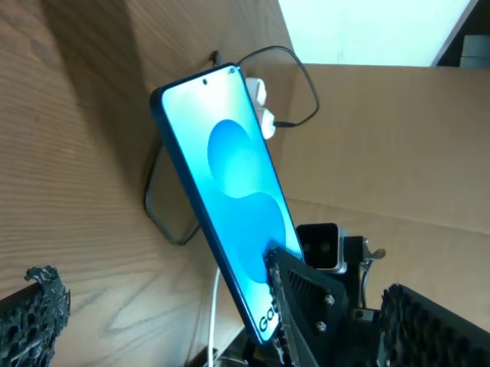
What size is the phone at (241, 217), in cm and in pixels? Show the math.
Actual size: about 15.7 cm
Edges: (191, 76), (278, 321)
Apparent size = sqrt((278 - 191)^2 + (321 - 76)^2) = 260 px
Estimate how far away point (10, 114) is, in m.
0.205
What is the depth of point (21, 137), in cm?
21.5
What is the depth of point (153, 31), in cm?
32.4
